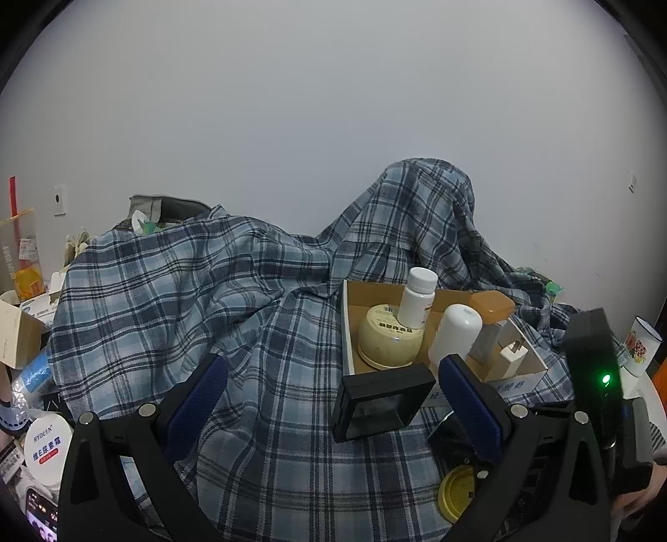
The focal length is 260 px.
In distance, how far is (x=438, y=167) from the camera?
35.1 cm

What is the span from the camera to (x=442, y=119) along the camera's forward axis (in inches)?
16.44

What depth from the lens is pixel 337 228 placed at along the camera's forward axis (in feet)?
1.375

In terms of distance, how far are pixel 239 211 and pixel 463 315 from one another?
447 mm

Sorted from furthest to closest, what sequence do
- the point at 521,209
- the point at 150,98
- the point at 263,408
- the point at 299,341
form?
1. the point at 521,209
2. the point at 150,98
3. the point at 299,341
4. the point at 263,408

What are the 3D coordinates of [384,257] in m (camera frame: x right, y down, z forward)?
(0.074, -0.035, 0.367)

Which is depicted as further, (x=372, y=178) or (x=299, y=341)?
(x=372, y=178)

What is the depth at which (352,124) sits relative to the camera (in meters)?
0.423

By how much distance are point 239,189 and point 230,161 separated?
6.3cm

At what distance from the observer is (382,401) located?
0.186 m

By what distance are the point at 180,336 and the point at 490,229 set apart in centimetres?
64.9

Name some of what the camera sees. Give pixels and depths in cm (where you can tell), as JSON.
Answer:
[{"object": "frame box", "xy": [384, 400]}, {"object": "white RYDEEN jar", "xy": [46, 450]}, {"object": "phone", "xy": [40, 521]}, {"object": "blue plaid shirt", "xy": [209, 300], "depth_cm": 27.5}, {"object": "printed cup", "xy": [642, 346]}]

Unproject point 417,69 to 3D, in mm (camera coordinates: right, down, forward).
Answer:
(169, -427, 366)

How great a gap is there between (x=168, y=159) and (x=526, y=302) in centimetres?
76.7

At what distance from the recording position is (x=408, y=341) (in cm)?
24.4

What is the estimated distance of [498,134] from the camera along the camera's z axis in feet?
1.396

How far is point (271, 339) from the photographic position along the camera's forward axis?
26.1 cm

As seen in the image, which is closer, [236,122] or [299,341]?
[299,341]
